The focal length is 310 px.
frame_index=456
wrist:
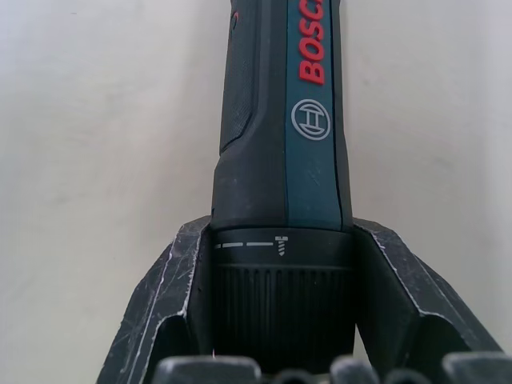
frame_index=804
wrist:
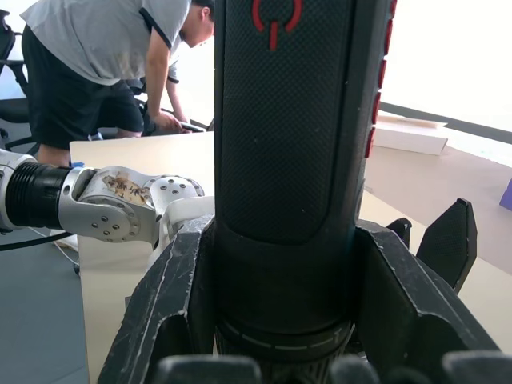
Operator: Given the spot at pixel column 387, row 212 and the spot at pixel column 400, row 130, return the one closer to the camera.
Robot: spot at pixel column 387, row 212
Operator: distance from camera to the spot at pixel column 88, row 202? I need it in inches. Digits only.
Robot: 10.2
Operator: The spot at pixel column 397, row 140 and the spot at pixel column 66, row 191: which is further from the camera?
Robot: spot at pixel column 397, row 140
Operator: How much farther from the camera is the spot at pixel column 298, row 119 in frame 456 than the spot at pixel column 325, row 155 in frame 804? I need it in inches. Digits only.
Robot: 0.8
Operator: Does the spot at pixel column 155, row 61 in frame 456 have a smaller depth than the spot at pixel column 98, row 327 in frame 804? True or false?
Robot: true
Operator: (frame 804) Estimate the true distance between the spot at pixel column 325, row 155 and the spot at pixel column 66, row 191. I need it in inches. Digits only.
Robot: 10.4
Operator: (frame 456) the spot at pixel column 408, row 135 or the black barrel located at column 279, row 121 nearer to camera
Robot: black barrel located at column 279, row 121
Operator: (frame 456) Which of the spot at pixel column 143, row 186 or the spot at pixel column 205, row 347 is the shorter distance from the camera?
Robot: spot at pixel column 205, row 347
